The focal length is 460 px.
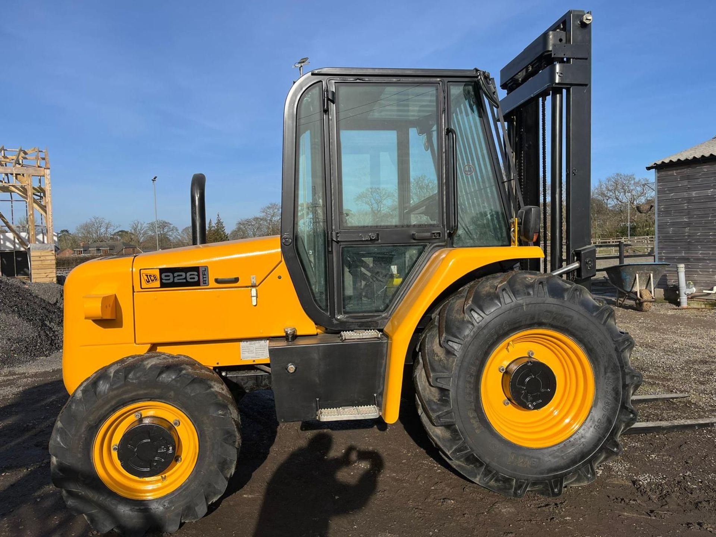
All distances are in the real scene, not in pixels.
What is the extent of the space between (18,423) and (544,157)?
224 inches

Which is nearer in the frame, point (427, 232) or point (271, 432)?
point (427, 232)

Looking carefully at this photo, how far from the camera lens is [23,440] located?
4188 mm

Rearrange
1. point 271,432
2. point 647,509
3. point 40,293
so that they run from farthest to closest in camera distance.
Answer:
point 40,293
point 271,432
point 647,509

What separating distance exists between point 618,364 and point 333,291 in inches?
76.6

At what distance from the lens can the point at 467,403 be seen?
2.90 meters

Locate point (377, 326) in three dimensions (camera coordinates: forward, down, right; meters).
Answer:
(3.22, 0.41, 0.13)

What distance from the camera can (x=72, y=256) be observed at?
21.8m

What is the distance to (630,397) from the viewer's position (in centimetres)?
305

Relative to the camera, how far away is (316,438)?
4.11m

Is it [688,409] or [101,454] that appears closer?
[101,454]

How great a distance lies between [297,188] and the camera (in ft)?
10.1

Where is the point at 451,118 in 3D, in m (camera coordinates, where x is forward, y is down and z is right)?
(3.19, -1.04, 0.65)

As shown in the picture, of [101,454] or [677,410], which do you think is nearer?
[101,454]

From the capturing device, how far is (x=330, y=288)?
125 inches

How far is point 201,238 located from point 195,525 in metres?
2.00

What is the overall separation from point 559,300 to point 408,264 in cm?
101

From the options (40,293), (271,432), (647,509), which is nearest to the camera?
(647,509)

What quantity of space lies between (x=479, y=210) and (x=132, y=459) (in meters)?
2.82

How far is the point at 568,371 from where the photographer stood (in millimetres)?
3180

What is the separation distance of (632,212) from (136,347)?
182ft

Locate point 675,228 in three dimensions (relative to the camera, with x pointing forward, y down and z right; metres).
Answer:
(12.19, -1.07, 8.44)

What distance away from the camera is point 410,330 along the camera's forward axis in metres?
2.93
